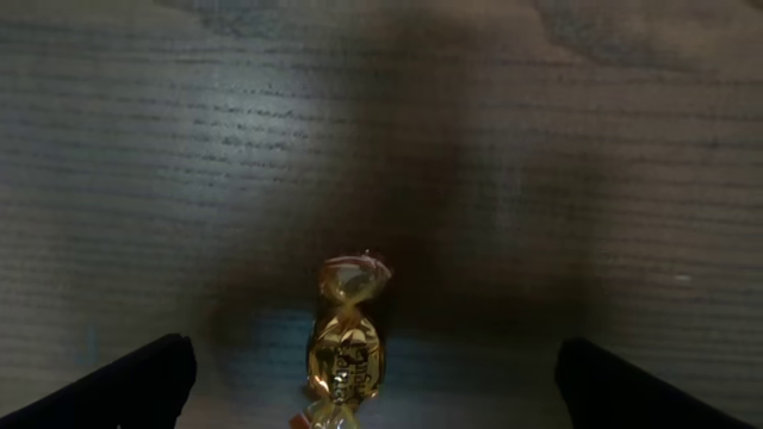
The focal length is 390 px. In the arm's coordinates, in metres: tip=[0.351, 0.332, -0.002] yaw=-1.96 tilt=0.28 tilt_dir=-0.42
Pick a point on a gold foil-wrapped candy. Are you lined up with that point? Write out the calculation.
Gold foil-wrapped candy: pixel (346, 346)
Going straight down, the gripper lands at: (380, 336)
Error right in the image: about -0.009 m
Error up in the image: about -0.002 m
Image right, in the arm's axes = (cos(yaw), sin(yaw)) = (cos(-1.96), sin(-1.96)) = (-0.379, -0.925)
Image up, in the arm's axes = (-sin(yaw), cos(yaw)) = (0.925, -0.379)
Move = error right * image right + error up * image up = -0.009 * (-0.379, -0.925) + (-0.002) * (0.925, -0.379) = (0.002, 0.009) m
Target = tip + move = (0.351, 0.332) + (0.002, 0.009) = (0.353, 0.341) m
Distance to move = sqrt(0.002^2 + 0.009^2) = 0.009 m
Lined up (within 0.02 m)? 0.009 < 0.02, so yes
